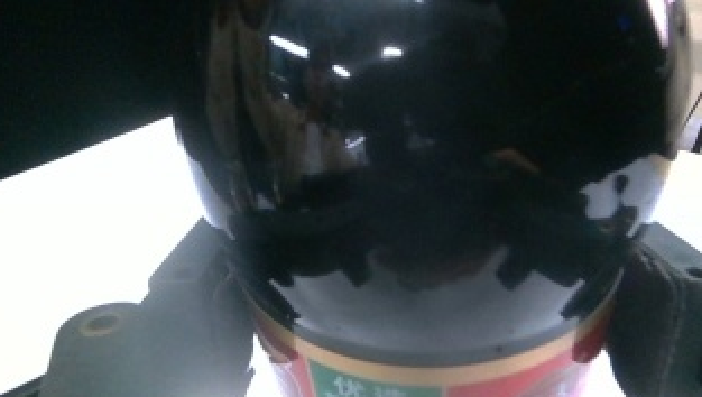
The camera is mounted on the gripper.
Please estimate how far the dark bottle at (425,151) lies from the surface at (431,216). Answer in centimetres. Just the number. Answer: 0.7
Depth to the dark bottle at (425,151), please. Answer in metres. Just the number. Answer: 0.045
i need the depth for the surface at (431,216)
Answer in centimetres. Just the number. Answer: 4.7
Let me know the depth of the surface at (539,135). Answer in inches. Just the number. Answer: 1.8
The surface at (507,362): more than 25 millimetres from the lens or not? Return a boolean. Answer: true
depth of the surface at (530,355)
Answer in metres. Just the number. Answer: 0.062
